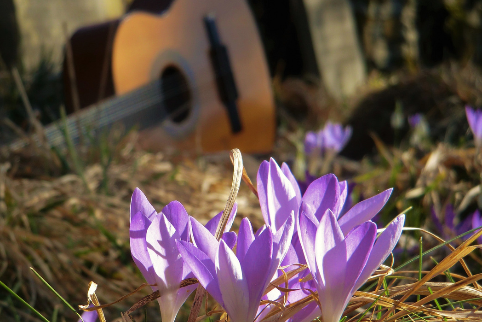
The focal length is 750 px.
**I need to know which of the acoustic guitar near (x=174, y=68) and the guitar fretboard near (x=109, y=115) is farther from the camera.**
The acoustic guitar is farther.

